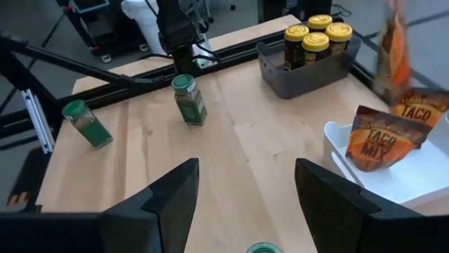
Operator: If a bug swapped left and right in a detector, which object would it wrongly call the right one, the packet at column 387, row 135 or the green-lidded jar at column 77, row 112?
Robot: The green-lidded jar
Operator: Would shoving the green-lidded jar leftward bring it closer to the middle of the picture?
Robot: No
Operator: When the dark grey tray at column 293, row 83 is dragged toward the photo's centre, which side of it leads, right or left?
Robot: Left
